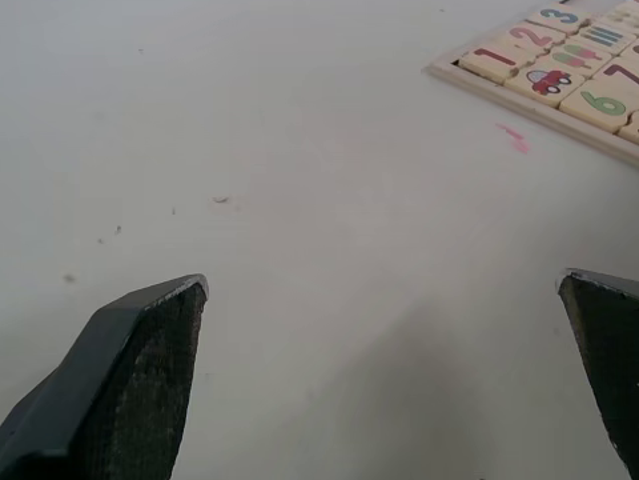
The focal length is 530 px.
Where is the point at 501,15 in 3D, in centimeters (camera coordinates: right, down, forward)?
(10.9, -13.5, 31.0)

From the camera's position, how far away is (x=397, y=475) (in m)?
0.119

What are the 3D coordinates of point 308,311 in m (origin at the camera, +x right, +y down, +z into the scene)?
(-0.003, 0.020, 0.152)

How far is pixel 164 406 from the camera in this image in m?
0.080

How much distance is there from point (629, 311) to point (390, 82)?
0.191 m

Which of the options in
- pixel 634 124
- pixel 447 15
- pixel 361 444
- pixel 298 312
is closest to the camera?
pixel 361 444

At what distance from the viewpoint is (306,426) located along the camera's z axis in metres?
0.127

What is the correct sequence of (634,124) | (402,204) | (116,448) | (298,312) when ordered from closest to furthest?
(116,448) → (298,312) → (402,204) → (634,124)

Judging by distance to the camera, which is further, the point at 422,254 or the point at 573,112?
the point at 573,112

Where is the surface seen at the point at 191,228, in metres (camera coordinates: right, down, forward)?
(-0.042, -0.004, 0.174)

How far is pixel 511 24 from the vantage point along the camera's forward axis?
0.967 feet

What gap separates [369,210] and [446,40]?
14.8 centimetres

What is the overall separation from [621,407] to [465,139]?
0.156 metres

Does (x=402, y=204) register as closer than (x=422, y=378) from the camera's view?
No

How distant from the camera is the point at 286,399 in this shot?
131mm

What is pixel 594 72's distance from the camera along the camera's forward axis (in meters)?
0.259

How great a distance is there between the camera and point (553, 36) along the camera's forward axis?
28.3cm

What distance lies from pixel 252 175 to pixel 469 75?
0.129 m

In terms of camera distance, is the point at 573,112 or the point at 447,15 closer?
the point at 573,112

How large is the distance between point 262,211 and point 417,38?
0.160m

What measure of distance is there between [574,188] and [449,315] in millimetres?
89

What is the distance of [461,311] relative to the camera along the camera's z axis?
0.154 metres

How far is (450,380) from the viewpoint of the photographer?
137mm
